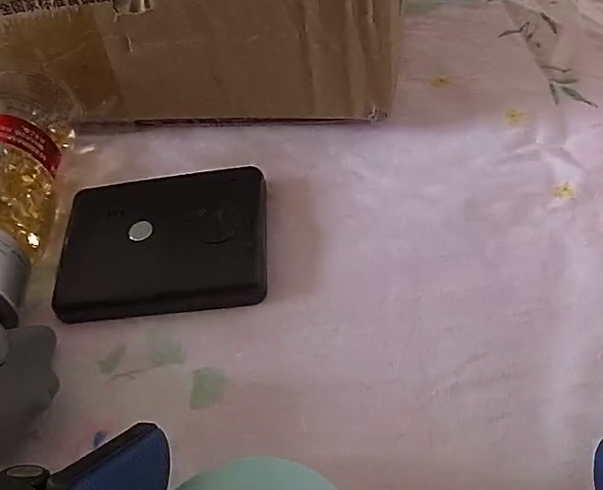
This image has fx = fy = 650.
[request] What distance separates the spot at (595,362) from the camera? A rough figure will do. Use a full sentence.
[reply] The camera is separated from the spot at (595,362) by 17 cm.
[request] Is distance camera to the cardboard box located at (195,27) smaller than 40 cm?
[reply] yes
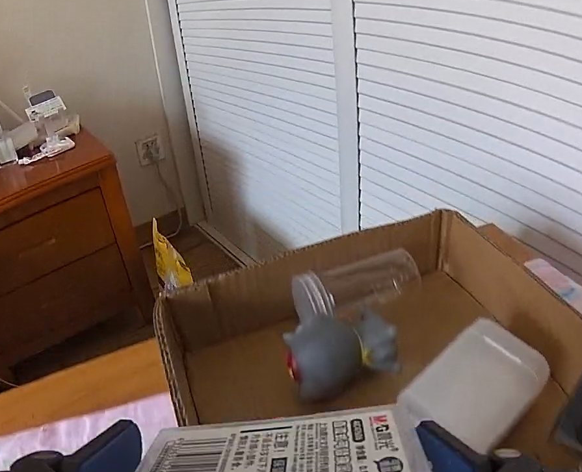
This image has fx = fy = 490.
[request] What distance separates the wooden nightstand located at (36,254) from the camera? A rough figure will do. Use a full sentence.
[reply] The camera is separated from the wooden nightstand located at (36,254) by 95 cm.
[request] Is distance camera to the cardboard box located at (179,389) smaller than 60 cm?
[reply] yes
